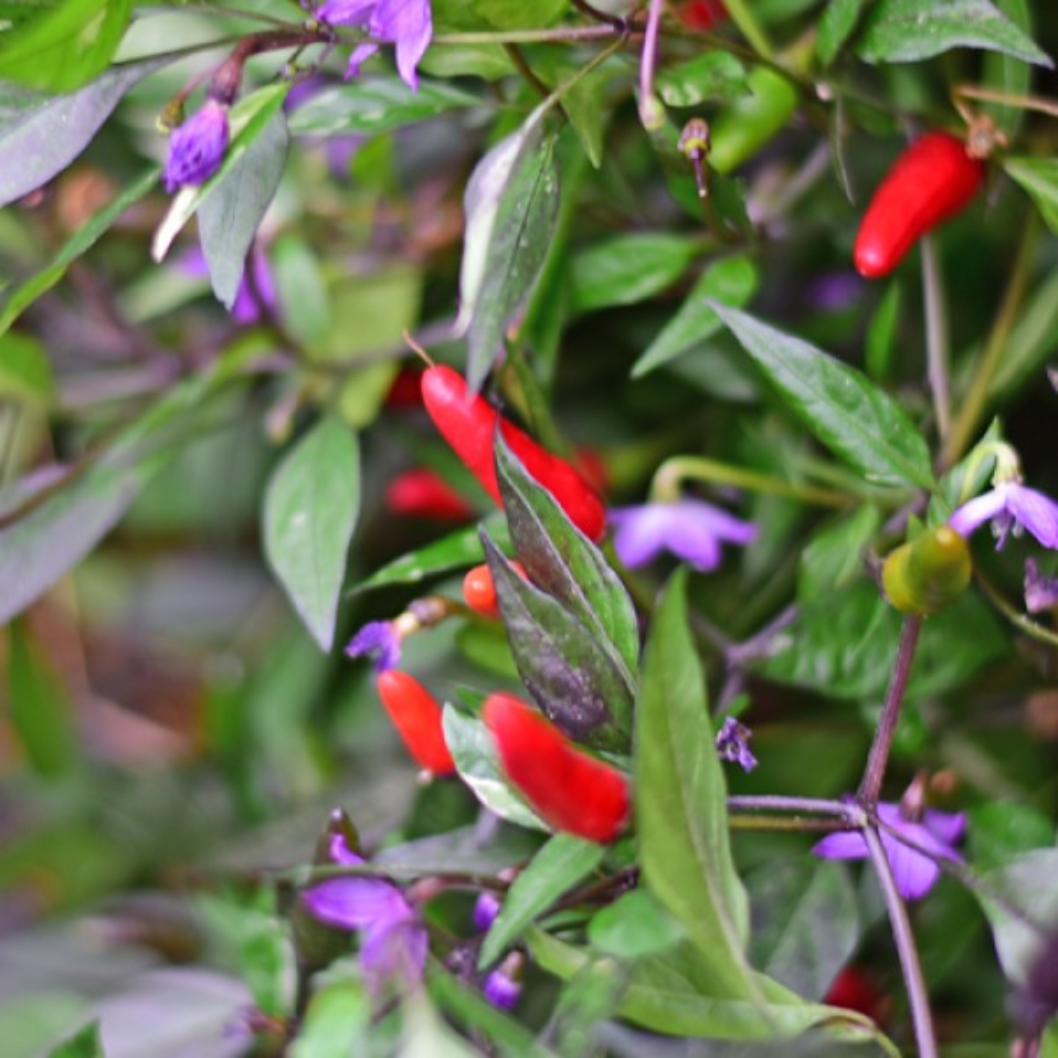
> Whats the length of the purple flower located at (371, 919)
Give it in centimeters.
1.8
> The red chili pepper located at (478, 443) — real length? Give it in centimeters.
2.7
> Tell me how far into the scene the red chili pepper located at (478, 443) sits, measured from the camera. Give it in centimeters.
25.9
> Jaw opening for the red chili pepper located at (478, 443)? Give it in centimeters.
0.7
